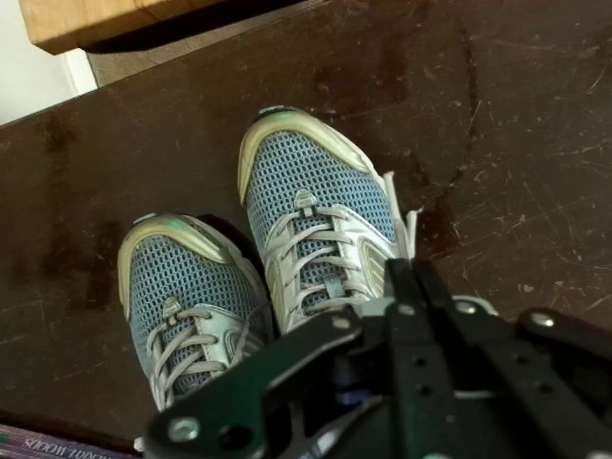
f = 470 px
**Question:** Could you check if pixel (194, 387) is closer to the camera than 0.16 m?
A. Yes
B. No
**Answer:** B

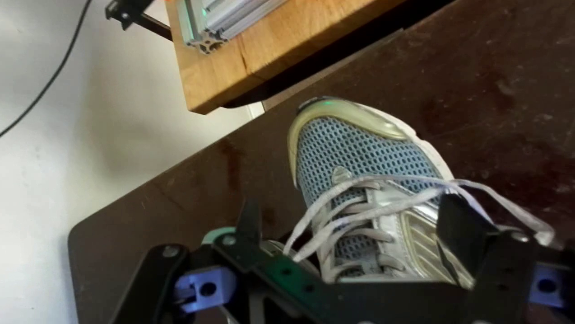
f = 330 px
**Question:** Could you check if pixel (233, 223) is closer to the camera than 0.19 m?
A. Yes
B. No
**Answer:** B

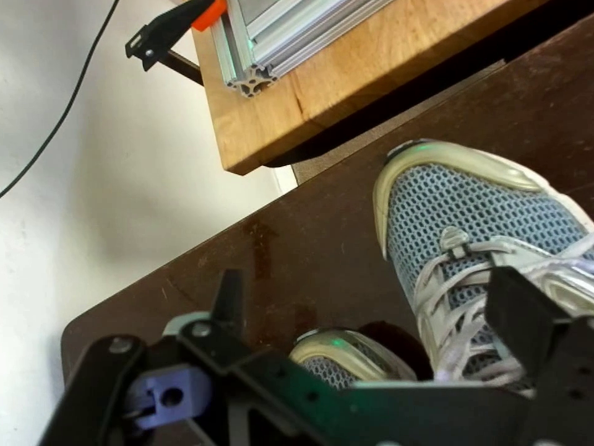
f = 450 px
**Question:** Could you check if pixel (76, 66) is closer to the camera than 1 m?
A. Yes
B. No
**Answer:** A

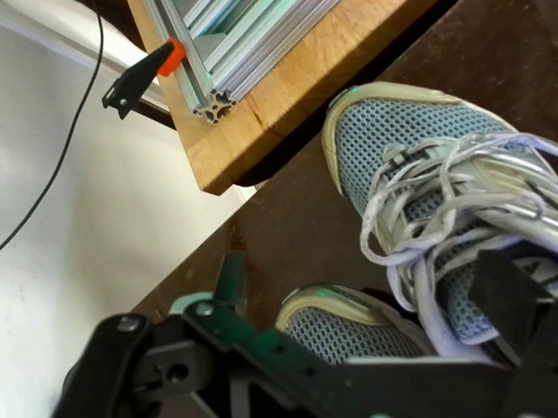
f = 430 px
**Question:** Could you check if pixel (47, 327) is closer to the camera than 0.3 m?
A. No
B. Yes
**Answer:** A

